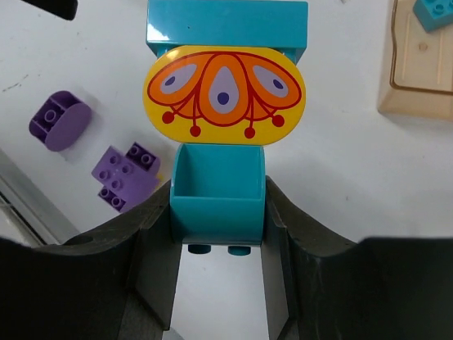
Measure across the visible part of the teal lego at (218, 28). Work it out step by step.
True size ~ 6.2 cm
Endpoints: (147, 25), (306, 32)
Size in the image = sqrt((306 - 147)**2 + (32 - 25)**2) = 159 px
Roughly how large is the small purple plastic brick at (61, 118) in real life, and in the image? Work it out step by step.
True size ~ 6.0 cm
Endpoints: (43, 142), (78, 99)
Size in the image = sqrt((78 - 43)**2 + (142 - 99)**2) = 55 px
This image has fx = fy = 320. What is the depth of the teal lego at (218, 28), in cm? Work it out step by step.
Distance = focal length * true size / size in the image = 320 * 6.2 / 159 = 12.5 cm
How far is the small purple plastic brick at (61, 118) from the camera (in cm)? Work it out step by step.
Distance = focal length * true size / size in the image = 320 * 6.0 / 55 = 34.9 cm
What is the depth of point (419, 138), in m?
0.300
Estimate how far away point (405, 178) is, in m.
0.293
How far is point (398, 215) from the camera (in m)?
0.286
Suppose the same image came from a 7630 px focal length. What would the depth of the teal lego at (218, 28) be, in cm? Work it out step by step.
Distance = focal length * true size / size in the image = 7630 * 6.2 / 159 = 297.5 cm
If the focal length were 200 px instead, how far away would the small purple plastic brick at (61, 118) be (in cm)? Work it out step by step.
Distance = focal length * true size / size in the image = 200 * 6.0 / 55 = 21.8 cm
